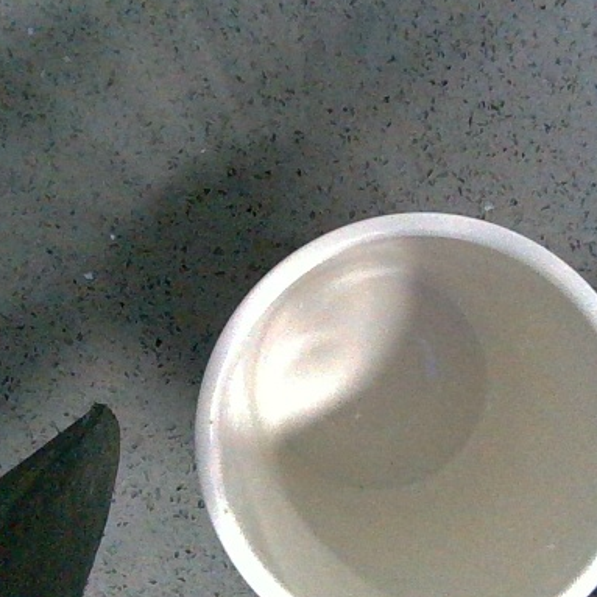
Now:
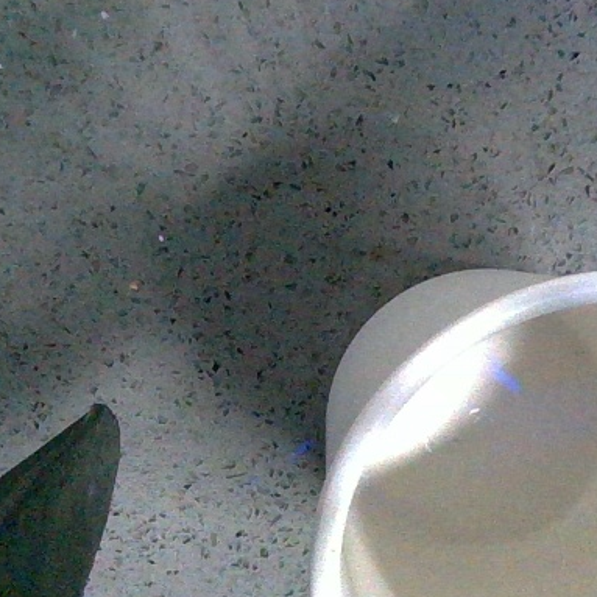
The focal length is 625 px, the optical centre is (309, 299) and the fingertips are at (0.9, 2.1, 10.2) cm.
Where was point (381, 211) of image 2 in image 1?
[292, 210]
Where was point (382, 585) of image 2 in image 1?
[304, 528]
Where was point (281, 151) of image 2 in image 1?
[210, 164]
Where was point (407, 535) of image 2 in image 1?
[324, 483]
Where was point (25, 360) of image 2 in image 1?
out of view
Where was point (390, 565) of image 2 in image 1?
[311, 510]
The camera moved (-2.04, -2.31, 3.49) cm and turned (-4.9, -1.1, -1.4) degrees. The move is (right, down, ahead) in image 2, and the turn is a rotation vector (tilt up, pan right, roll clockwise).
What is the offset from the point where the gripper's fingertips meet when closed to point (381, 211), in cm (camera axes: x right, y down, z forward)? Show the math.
In image 1: (292, 210)
Lens distortion: small
Corrected for the turn = (292, 210) rotated by (4.9, 1.1, 1.4) degrees = (307, 154)
Shift in x = 307 - 381 = -74 px
Pixels from centre = 307 - 309 = -2 px
Depth = (focal length × move right - pixels from centre × move ahead) / shift = (625 × (-2.04) - (-2) × 3.49) / (-74) = (-1275 - (-6.98)) / (-74) = -1268.02 / (-74) = 17.1 cm
Right of the camera = (x - centre x) × depth / focal length = (381 - 309) × 17.1 / 625 = 2.0 cm
Down from the camera = (y - centre y) × depth / focal length = (211 - 299) × 17.1 / 625 = -2.4 cm
From the fingertips = (right, down, depth) - fingertips = (2.0, -2.4, 17.1) - (0.9, 2.1, 10.2) = (1.1, -4.5, 6.9) cm
Would the fingertips close on that exact spot? no
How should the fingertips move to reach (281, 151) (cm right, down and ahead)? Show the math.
In image 1: (210, 164)
Lens distortion: small
Corrected for the turn = (210, 164) rotated by (4.9, 1.1, 1.4) degrees = (224, 105)
Shift in x = 224 - 281 = -57 px
Pixels from centre = 224 - 309 = -85 px
Depth = (focal length × move right - pixels from centre × move ahead) / shift = (625 × (-2.04) - (-85) × 3.49) / (-57) = (-1275 - (-296.65)) / (-57) = -978.35 / (-57) = 17.2 cm
Right of the camera = (x - centre x) × depth / focal length = (281 - 309) × 17.2 / 625 = -0.8 cm
Down from the camera = (y - centre y) × depth / focal length = (151 - 299) × 17.2 / 625 = -4.1 cm
From the fingertips = (right, down, depth) - fingertips = (-0.8, -4.1, 17.2) - (0.9, 2.1, 10.2) = (-1.7, -6.2, 7.0) cm
Would the fingertips close on that exact spot? no
